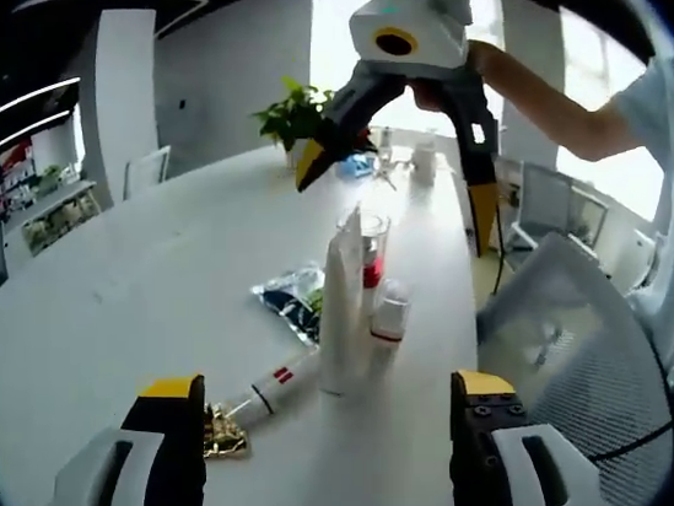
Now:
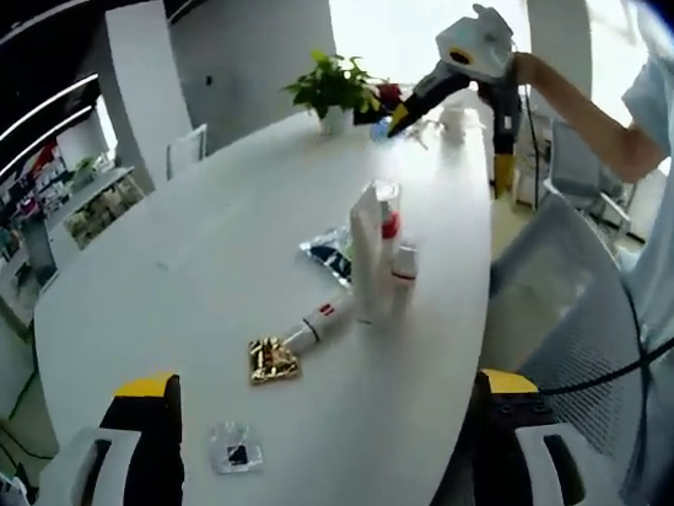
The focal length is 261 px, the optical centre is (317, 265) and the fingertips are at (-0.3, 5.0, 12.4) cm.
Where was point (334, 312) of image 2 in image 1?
[292, 378]
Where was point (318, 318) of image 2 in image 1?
[271, 387]
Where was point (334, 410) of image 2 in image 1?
[296, 501]
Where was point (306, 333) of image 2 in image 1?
[255, 404]
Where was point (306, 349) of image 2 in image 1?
[256, 423]
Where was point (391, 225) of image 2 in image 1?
[373, 270]
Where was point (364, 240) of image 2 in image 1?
[341, 285]
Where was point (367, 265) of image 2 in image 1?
[342, 318]
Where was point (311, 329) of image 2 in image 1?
[262, 399]
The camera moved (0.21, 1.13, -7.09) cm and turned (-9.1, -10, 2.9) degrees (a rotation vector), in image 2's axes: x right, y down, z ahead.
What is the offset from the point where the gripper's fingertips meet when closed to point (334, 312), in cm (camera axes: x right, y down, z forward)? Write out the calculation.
Match in image 1: (292, 378)
Lens distortion: too large to triangulate
Depth by eye ≈ 31.6 cm
Right of the camera = (x - centre x) · depth / focal length = (334 - 317) · 31.6 / 261 = 2.1 cm
Down from the camera = (y - centre y) · depth / focal length = (312 - 265) · 31.6 / 261 = 5.7 cm
Offset = (right, down, depth) - fingertips = (2.1, 5.7, 31.6) - (-0.3, 5.0, 12.4) = (2.4, 0.7, 19.2) cm
Would the fingertips close on that exact spot? no
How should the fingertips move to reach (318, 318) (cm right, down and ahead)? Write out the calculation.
Match in image 1: (271, 387)
Lens distortion: too large to triangulate
Depth by eye ≈ 31.2 cm
Right of the camera ≈ 0.1 cm
Down from the camera ≈ 6.5 cm
Offset = (right, down, depth) - fingertips = (0.1, 6.5, 31.2) - (-0.3, 5.0, 12.4) = (0.4, 1.5, 18.8) cm
Would the fingertips close on that exact spot? no
